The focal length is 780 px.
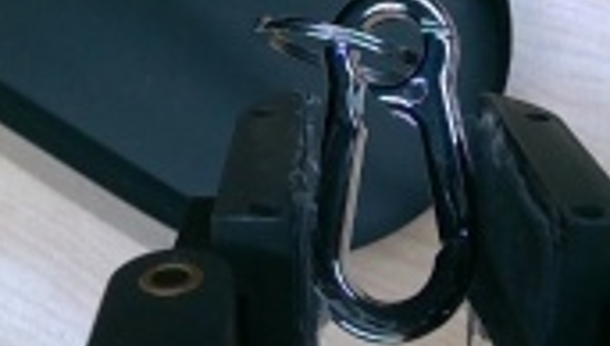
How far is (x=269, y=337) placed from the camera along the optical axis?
0.079 meters

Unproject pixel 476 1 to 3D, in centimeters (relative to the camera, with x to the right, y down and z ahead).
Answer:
(6.4, -6.4, 28.2)

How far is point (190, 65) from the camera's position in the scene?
0.974ft

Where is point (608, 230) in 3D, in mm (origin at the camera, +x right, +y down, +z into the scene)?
(29, 5, 73)

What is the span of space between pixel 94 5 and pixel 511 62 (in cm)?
16.3

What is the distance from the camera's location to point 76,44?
303 millimetres

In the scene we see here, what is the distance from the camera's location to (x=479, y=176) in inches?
3.83

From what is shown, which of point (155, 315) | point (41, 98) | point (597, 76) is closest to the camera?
point (155, 315)

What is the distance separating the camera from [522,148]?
3.38 inches

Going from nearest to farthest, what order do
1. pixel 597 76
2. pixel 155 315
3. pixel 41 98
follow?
pixel 155 315 < pixel 597 76 < pixel 41 98

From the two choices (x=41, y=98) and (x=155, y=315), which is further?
(x=41, y=98)

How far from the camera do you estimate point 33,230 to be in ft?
0.979

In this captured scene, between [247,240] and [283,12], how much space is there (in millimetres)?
228

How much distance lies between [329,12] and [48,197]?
0.128 metres

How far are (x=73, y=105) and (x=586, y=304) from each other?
255 mm

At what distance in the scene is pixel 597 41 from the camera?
11.01 inches

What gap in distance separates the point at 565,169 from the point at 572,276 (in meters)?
0.012

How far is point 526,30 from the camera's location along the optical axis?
0.283 metres

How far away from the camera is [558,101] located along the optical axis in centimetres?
27.9

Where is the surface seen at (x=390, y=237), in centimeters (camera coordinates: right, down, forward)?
(3.1, 2.3, 28.0)

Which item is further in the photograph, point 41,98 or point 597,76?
point 41,98

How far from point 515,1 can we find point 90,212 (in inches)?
7.01
